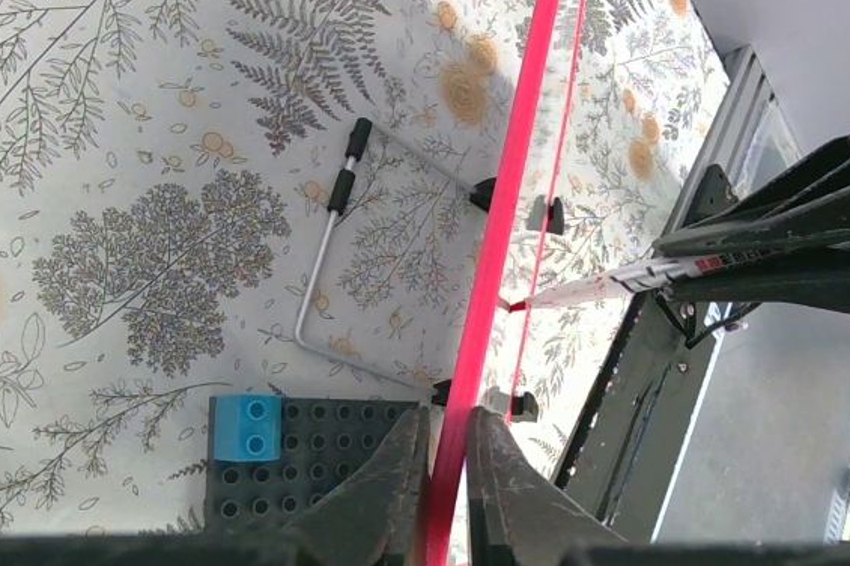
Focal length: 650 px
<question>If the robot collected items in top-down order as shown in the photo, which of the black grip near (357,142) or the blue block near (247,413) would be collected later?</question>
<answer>The blue block.</answer>
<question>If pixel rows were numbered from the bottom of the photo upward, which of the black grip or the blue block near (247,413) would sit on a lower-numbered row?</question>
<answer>The blue block.</answer>
